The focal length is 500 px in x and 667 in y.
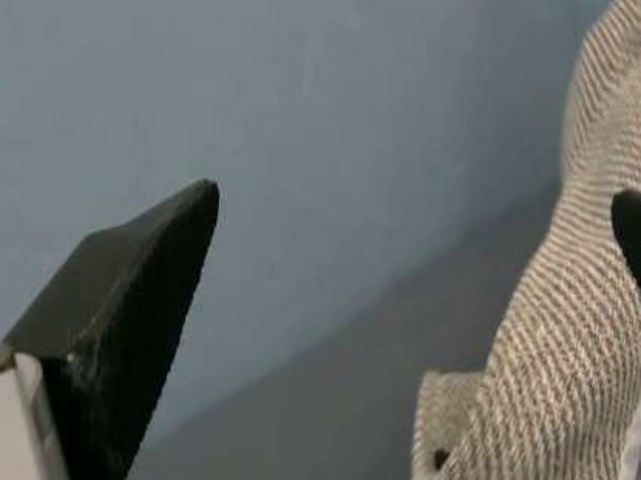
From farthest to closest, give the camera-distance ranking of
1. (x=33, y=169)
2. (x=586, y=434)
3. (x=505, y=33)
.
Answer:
(x=505, y=33)
(x=33, y=169)
(x=586, y=434)

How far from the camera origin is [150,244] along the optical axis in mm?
98

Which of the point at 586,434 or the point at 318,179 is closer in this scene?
the point at 586,434

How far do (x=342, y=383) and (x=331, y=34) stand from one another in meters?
0.255

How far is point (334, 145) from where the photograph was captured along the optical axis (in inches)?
20.44

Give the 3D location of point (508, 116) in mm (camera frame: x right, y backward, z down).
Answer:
(236, -602, -116)

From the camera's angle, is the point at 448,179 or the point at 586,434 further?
the point at 448,179

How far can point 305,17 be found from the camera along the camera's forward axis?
0.480 metres

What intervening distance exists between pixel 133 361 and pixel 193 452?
1.274 ft

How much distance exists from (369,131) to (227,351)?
22.2 cm

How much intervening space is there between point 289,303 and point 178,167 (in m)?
0.153

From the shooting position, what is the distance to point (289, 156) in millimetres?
502

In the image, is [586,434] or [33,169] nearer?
[586,434]

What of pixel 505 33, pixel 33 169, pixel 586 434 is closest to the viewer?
pixel 586 434

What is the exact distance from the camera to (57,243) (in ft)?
1.416

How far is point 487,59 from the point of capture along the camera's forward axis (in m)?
0.575

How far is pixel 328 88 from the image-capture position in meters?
0.504

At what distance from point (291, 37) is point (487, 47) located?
0.246m

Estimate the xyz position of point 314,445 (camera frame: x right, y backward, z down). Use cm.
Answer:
(-0.4, -42.8, 12.8)

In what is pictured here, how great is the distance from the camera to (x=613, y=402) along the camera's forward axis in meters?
0.212

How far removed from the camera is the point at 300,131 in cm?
50.2

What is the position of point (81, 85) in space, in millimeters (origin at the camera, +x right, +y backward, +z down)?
(-189, -414, -93)

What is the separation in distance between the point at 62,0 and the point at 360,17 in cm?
26.3
